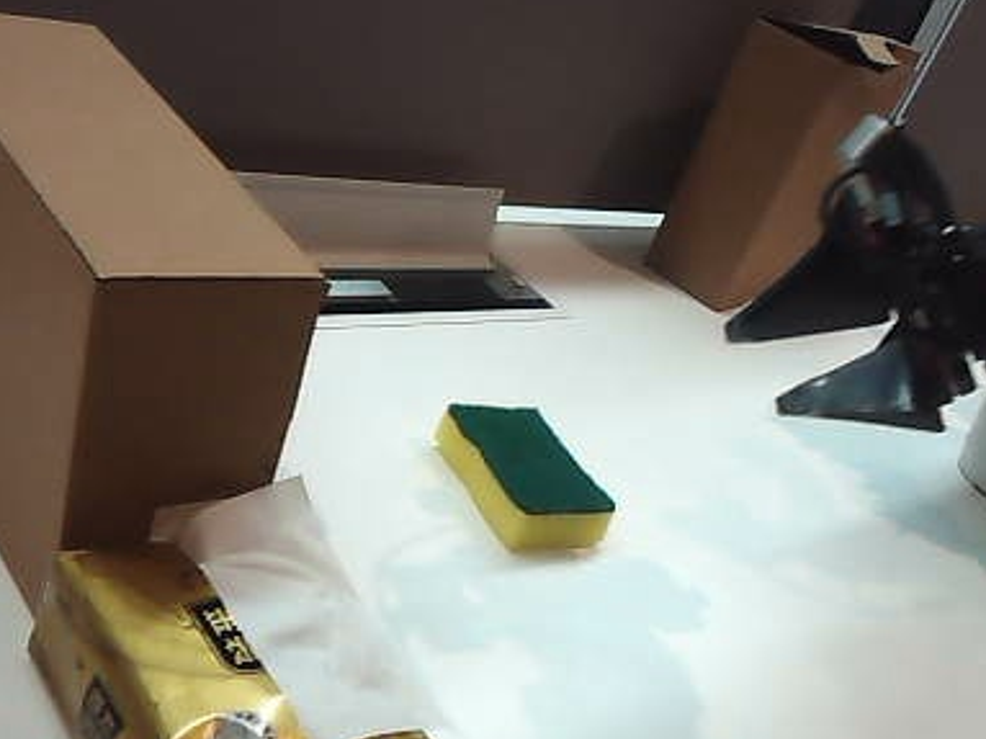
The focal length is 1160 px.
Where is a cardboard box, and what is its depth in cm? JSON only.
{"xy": [99, 307], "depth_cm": 40.0}
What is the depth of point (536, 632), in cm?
61.3
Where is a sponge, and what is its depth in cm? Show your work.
Pixel: (526, 482)
Opposite edges: (460, 404), (578, 547)
Size in pixels = √((578 − 460)² + (547 − 404)²) = 185 px
True size ≈ 11.5 cm
Distance from the camera = focal length × true size / size in pixels = 1160 × 11.5 / 185 = 72.1 cm
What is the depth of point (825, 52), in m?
0.970
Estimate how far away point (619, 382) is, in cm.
89.6
